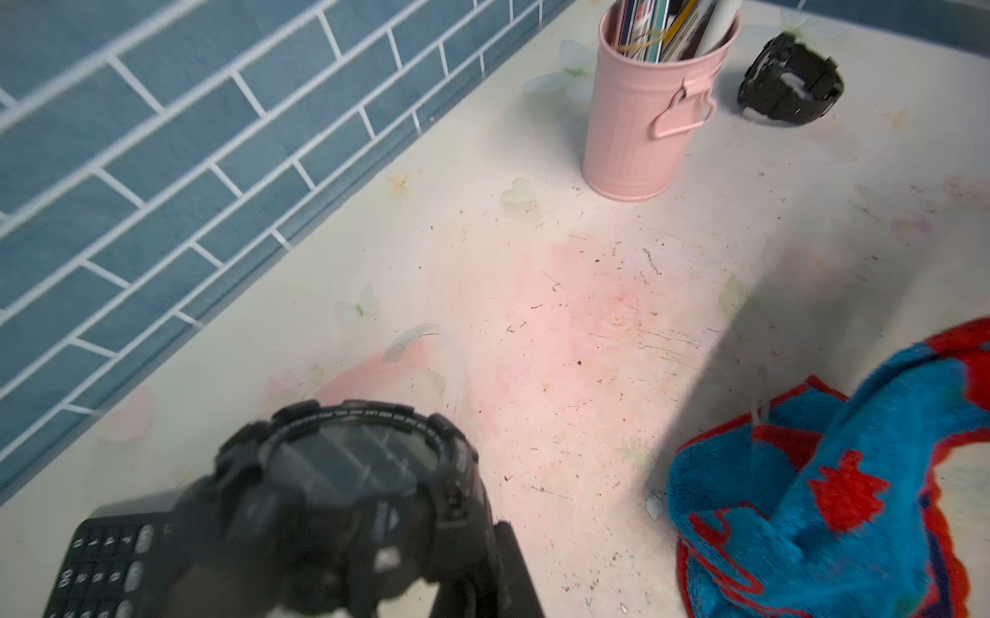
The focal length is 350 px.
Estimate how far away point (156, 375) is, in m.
0.34
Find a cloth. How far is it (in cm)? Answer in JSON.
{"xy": [802, 496], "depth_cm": 16.4}
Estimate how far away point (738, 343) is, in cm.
26.9
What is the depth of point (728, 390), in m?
0.26
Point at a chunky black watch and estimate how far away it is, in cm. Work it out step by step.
Position in the image: (792, 86)
Endpoints: (753, 62), (830, 108)
Apparent size = sqrt((830 - 753)^2 + (108 - 62)^2) = 90 px
Physical size ≈ 8.2 cm
Distance from the camera = focal length * physical size / apparent size = 350 * 8.2 / 90 = 31.9 cm
